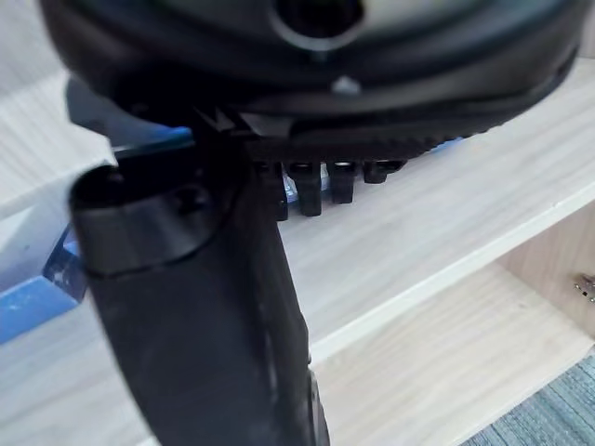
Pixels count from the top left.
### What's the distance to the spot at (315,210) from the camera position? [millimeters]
174 mm.

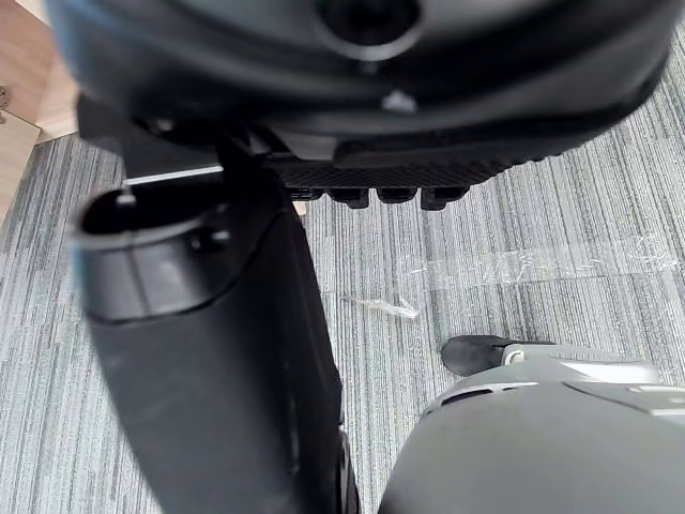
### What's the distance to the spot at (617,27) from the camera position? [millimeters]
38 mm.

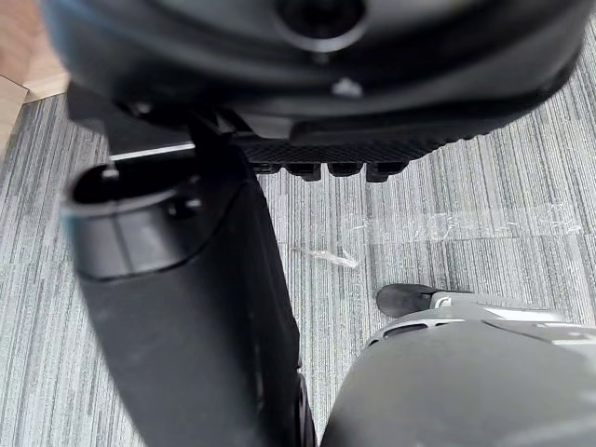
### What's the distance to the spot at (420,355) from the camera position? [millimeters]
120 mm.

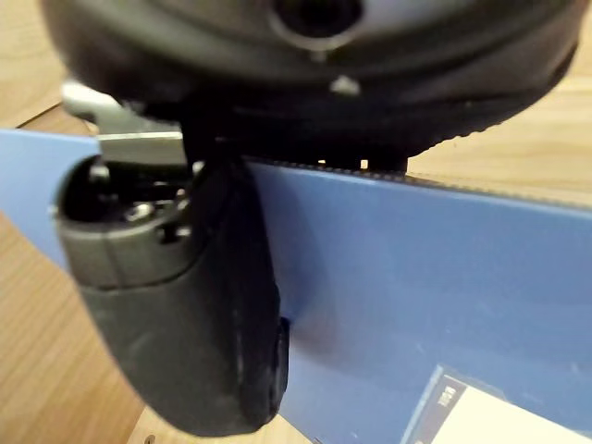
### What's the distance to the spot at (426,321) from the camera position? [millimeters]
68 mm.

